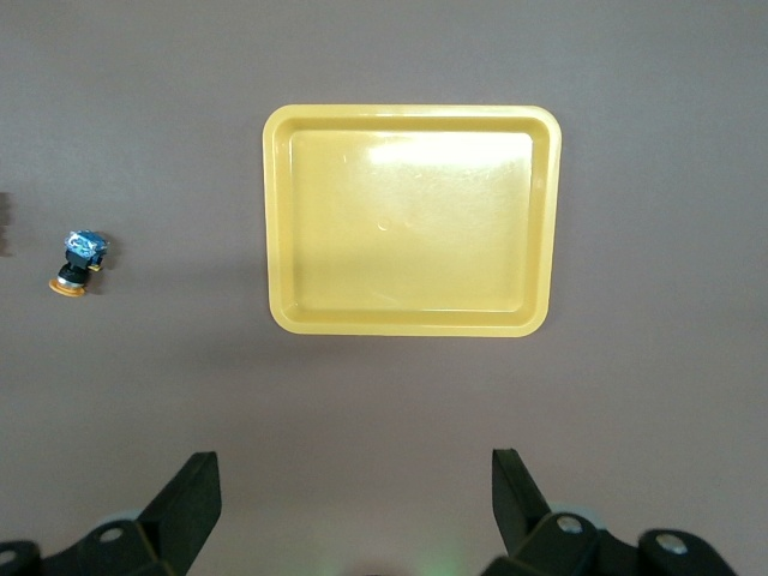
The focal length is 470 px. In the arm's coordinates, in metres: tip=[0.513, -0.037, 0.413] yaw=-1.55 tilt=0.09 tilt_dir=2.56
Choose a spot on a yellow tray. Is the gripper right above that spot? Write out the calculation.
Yellow tray: at (412, 213)
Going straight down, the gripper lands at: (392, 273)
Error right in the image ≈ 0.025 m
Error up in the image ≈ 0.073 m
Image right, in the arm's axes = (cos(yaw), sin(yaw)) = (cos(-1.55), sin(-1.55)) = (0.021, -1.000)
Image up, in the arm's axes = (-sin(yaw), cos(yaw)) = (1.000, 0.021)
Move = error right × image right + error up × image up = 0.025 × (0.021, -1.000) + 0.073 × (1.000, 0.021) = (0.074, -0.023) m
Goal = tip + move = (0.513, -0.037) + (0.074, -0.023) = (0.587, -0.060) m
Distance to move = √(0.074² + (-0.023)²) = 0.077 m
Lined up (within 0.02 m)? 0.077 ≥ 0.02, so no
